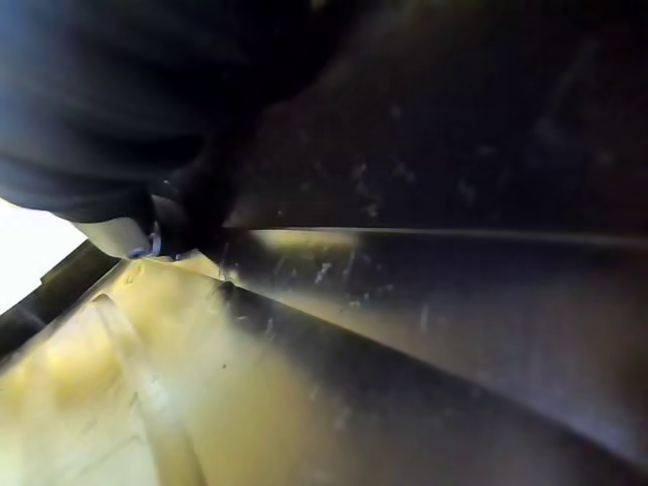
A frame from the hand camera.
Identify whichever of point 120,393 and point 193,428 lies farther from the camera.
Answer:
Seen from the camera, of point 120,393 and point 193,428 the further one is point 120,393.
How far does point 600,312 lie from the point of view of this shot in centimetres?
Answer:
Along the camera's viewing axis, point 600,312 is 4.7 centimetres out.
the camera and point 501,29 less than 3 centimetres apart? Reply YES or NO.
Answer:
NO.
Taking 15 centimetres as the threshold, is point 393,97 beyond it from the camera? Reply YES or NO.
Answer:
NO.
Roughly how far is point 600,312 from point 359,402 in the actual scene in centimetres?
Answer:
Point 600,312 and point 359,402 are 4.0 centimetres apart.
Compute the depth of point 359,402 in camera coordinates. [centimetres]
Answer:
The camera sees point 359,402 at a depth of 6.0 centimetres.
